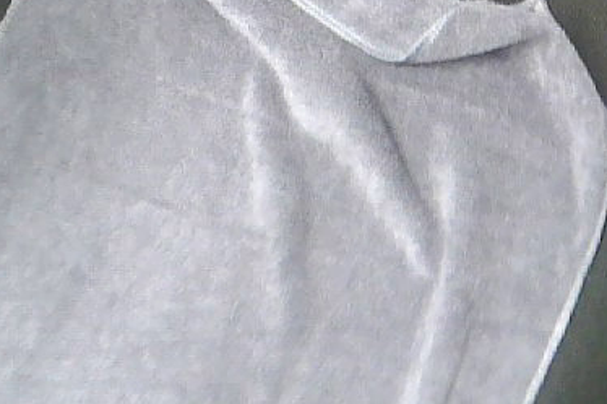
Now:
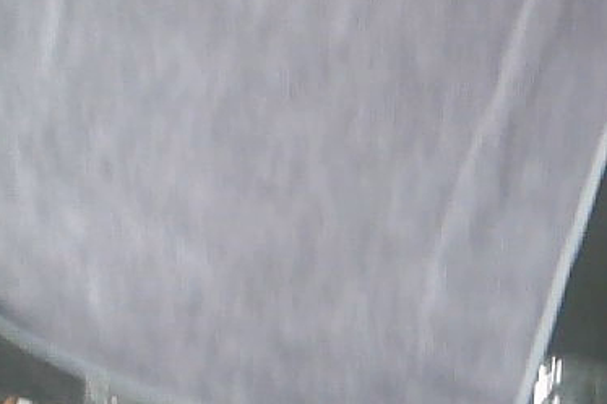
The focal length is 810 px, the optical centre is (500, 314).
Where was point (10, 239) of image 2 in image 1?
out of view
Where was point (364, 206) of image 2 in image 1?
out of view
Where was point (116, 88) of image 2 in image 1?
out of view
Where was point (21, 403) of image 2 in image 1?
out of view
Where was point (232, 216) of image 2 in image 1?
out of view
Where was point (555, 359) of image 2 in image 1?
out of view
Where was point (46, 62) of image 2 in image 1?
out of view
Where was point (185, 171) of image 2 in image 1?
out of view
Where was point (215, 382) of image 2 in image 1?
out of view
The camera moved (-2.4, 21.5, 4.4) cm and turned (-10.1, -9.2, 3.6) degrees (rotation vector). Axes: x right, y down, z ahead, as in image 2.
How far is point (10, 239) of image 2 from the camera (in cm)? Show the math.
Match in image 1: out of view, so can't triangulate
Depth by eye ≈ 37.4 cm
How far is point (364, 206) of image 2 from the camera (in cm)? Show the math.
Match in image 1: out of view, so can't triangulate
Depth by eye ≈ 35.7 cm
